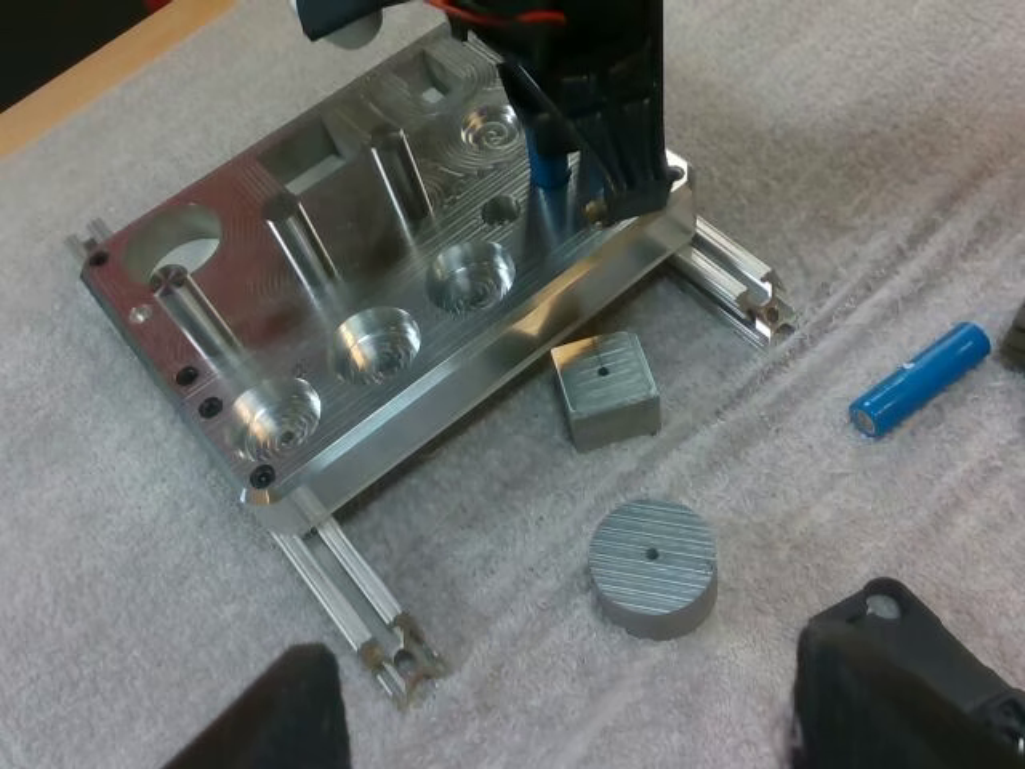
An instruction says 'move ___ from the blue cylinder at <955, 353> to reach the round grey disc' in the camera's view. Which word would make it wrong, right or left?
Answer:
right
If the robot collected items in top-down order as shown in the photo, which of the small grey block at <606, 383> or the round grey disc would be collected earlier?
Answer:
the small grey block
Which direction would be a mistaken instruction for sliding from the blue cylinder at <955, 353> over to the small grey block at <606, 383> in this image, right or left?
Answer:
right
